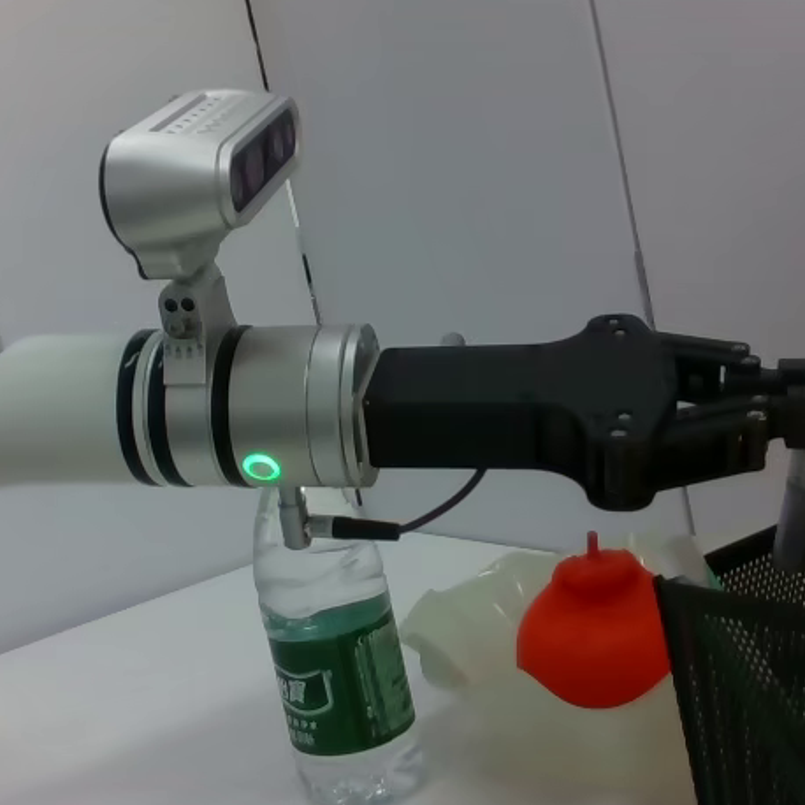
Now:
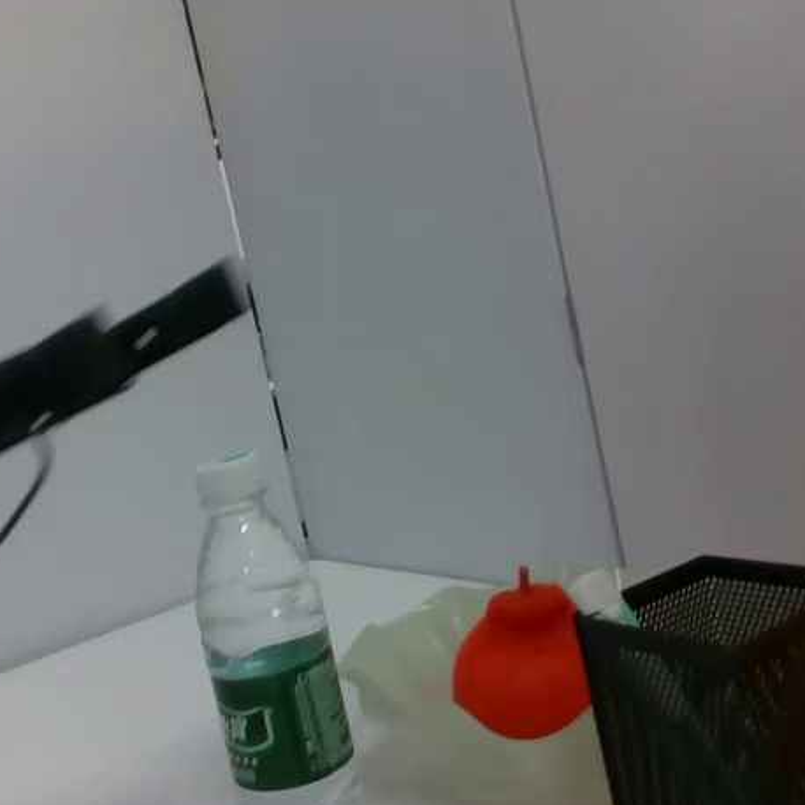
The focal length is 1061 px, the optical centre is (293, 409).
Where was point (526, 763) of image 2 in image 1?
[596, 733]
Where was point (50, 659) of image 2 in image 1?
[105, 622]
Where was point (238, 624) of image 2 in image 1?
[296, 586]
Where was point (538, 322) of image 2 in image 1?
[608, 280]
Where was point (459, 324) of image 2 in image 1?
[524, 283]
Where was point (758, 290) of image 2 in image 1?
out of view
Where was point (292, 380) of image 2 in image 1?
hidden
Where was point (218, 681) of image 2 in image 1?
[276, 642]
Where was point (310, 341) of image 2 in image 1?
[367, 304]
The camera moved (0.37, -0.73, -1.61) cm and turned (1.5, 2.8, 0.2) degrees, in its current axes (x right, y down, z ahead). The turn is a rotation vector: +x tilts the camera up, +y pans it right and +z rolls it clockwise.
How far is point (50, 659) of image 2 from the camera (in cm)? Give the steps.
In image 1: (105, 622)
Lens distortion: small
Corrected for the turn = (105, 622) rotated by (-1.5, -2.8, -0.2) degrees = (51, 654)
Disparity in y = 654 - 659 = -5 px, too small to triangulate
Estimated depth ≈ 91.5 cm
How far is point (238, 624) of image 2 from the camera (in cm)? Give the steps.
In image 1: (296, 586)
Lens distortion: small
Corrected for the turn = (296, 586) rotated by (-1.5, -2.8, -0.2) degrees = (245, 615)
Disparity in y = 615 - 624 = -9 px, too small to triangulate
Estimated depth ≈ 49.0 cm
